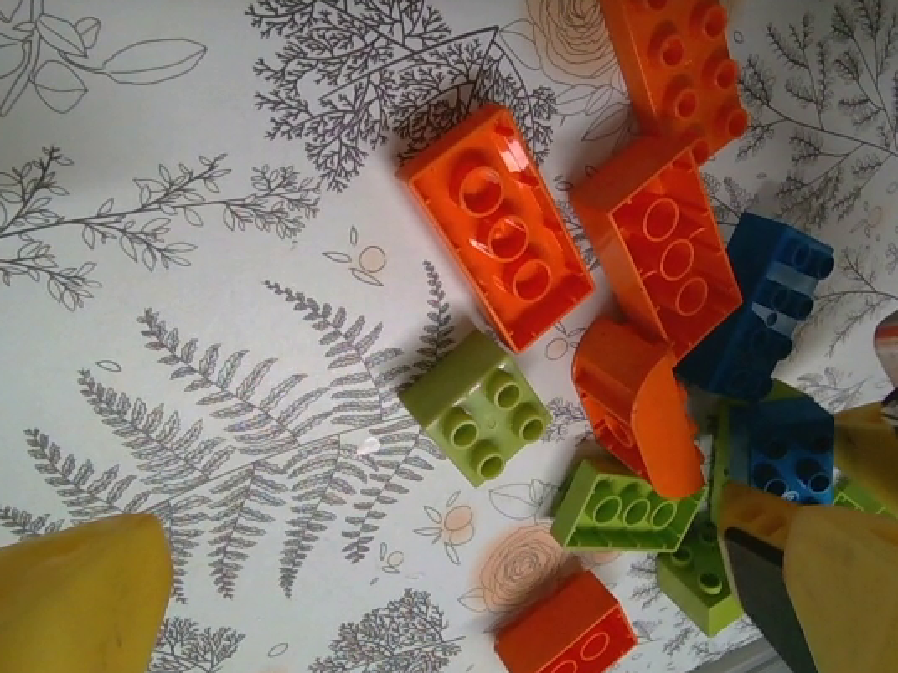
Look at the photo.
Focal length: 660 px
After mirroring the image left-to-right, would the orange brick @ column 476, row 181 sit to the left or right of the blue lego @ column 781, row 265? Right.
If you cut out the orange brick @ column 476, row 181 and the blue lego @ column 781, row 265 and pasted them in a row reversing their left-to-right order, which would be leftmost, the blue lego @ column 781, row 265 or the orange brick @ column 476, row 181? The blue lego.
